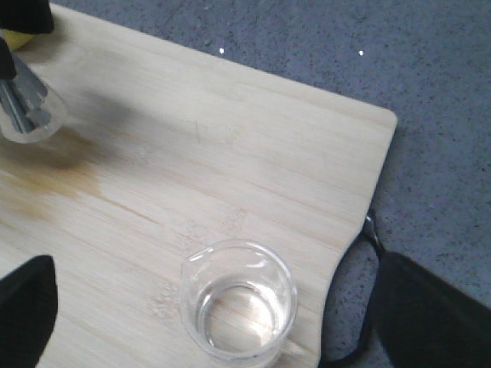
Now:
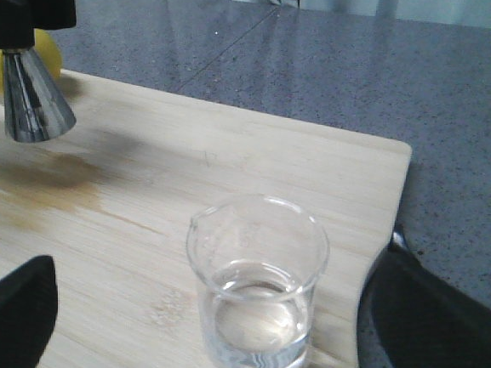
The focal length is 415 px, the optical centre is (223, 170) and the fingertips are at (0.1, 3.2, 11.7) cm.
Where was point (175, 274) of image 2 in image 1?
[172, 267]
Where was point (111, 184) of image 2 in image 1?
[108, 164]
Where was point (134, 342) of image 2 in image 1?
[140, 334]
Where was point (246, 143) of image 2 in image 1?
[236, 111]
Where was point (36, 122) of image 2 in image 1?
[26, 124]
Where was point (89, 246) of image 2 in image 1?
[94, 237]
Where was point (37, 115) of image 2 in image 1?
[26, 119]
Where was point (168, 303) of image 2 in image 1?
[167, 296]
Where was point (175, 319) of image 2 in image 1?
[173, 311]
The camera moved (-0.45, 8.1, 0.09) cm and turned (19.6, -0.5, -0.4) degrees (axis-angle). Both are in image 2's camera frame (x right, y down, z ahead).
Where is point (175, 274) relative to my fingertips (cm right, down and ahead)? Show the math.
Match in image 1: (172, 267)
Lens distortion: small
Without the rotation = (172, 267) rotated by (-19.6, 0.5, 0.4) degrees = (167, 436)
Disparity in y = 436 - 274 = 162 px
Pixels from centre = 436 - 170 = 266 px
Depth = (focal length * move down - pixels from centre * move ahead) / disparity = (415 * 8.1 - 266 * 0.09) / 162 = (3361.5 - 23.94) / 162 = 3337.56 / 162 = 20.6 cm
Right of the camera = (x - centre x) * depth / focal length = (175 - 223) * 20.6 / 415 = -2.4 cm
Down from the camera = (y - centre y) * depth / focal length = (274 - 170) * 20.6 / 415 = 5.2 cm
From the fingertips = (right, down, depth) - fingertips = (-2.4, 5.2, 20.6) - (0.1, 3.2, 11.7) = (-2.5, 2.0, 8.9) cm
Would closing now pinch that exact spot? no
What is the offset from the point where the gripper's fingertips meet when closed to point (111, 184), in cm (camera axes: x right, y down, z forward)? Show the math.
Match in image 1: (108, 164)
Lens distortion: small
Without the rotation = (108, 164) rotated by (-19.6, 0.5, 0.4) degrees = (105, 310)
Disparity in y = 310 - 184 = 126 px
Pixels from centre = 310 - 170 = 140 px
Depth = (focal length * move down - pixels from centre * move ahead) / disparity = (415 * 8.1 - 140 * 0.09) / 126 = (3361.5 - 12.6) / 126 = 3348.9 / 126 = 26.6 cm
Right of the camera = (x - centre x) * depth / focal length = (111 - 223) * 26.6 / 415 = -7.2 cm
Down from the camera = (y - centre y) * depth / focal length = (184 - 170) * 26.6 / 415 = 0.9 cm
From the fingertips = (right, down, depth) - fingertips = (-7.2, 0.9, 26.6) - (0.1, 3.2, 11.7) = (-7.3, -2.3, 14.9) cm
Would closing now pinch that exact spot? no
